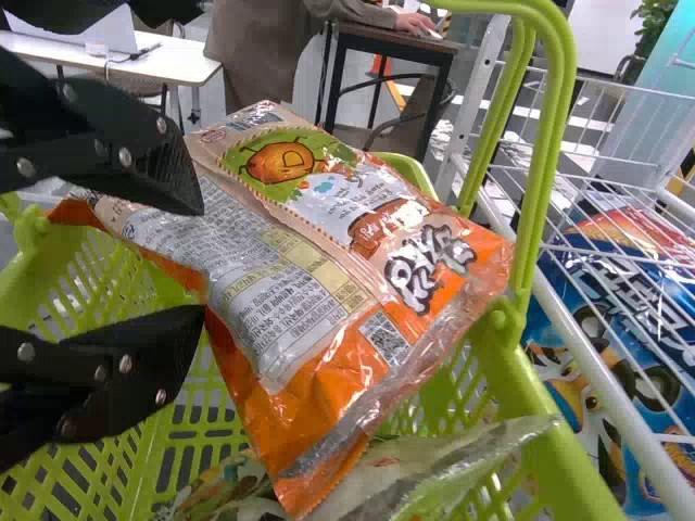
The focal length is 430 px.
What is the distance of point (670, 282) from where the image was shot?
36.7 cm

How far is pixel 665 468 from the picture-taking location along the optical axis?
0.556ft

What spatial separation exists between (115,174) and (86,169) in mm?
13

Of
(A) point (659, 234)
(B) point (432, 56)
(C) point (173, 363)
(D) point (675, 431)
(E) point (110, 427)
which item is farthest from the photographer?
(B) point (432, 56)

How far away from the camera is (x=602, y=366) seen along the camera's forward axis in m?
0.212

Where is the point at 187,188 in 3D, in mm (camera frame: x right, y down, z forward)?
(-63, -27, 163)

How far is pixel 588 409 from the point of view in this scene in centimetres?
36.9

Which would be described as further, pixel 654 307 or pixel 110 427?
pixel 654 307

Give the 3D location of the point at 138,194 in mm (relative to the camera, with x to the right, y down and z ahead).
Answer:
(-74, -22, 147)

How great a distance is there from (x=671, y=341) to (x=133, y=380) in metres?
0.385

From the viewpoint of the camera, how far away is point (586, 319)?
0.399m

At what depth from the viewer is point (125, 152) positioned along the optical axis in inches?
5.02

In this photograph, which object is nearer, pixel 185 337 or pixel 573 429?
pixel 185 337

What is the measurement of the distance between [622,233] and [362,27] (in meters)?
1.032

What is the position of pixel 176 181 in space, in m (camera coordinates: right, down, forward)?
(-0.064, -0.028, 0.156)

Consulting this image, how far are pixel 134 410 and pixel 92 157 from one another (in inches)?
3.09

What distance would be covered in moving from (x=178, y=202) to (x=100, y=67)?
1267mm

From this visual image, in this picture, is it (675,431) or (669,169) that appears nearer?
(675,431)

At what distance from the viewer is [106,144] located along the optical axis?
0.122 m

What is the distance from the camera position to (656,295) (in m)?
0.366

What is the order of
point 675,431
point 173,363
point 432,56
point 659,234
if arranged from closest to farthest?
point 173,363
point 675,431
point 659,234
point 432,56

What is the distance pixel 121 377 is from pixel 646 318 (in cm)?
39.5

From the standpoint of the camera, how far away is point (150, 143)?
0.139 meters
